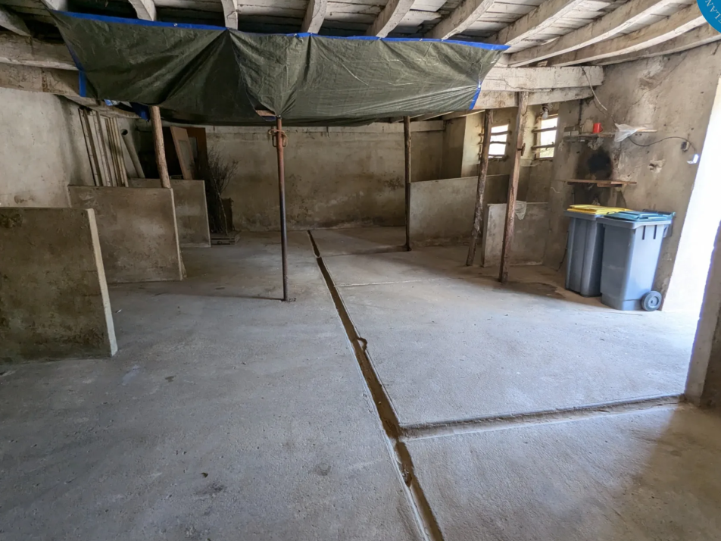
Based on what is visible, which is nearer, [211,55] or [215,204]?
[211,55]

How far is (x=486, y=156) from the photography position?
15.9ft

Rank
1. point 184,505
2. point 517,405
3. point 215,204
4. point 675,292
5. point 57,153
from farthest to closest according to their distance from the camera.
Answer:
point 215,204 > point 57,153 > point 675,292 > point 517,405 > point 184,505

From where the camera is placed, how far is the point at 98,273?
2.44 metres

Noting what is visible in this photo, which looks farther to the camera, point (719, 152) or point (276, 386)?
point (719, 152)

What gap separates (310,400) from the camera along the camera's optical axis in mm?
2119

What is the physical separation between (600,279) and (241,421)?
11.5ft

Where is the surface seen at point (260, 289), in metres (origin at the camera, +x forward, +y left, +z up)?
(4.03, 1.09, -0.20)

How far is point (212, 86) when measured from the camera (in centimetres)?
304

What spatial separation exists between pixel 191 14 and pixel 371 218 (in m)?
6.00

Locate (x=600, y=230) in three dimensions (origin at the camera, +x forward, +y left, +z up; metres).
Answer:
(3.56, -2.28, 0.38)

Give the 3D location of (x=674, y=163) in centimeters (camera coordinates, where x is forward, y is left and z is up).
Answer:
(330, -278, 95)

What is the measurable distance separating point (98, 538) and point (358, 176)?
7557 mm

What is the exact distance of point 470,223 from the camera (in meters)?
6.30

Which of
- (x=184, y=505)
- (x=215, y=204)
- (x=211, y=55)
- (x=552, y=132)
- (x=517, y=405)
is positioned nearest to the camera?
(x=184, y=505)

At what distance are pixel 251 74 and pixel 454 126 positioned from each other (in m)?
5.94

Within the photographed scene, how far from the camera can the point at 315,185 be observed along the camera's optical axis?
26.4 feet

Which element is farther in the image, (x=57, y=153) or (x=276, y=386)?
(x=57, y=153)

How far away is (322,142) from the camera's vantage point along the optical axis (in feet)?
25.9

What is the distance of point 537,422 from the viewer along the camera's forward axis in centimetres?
195

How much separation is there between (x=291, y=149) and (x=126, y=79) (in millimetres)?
5004

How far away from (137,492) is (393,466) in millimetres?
1066

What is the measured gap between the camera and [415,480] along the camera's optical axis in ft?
5.20
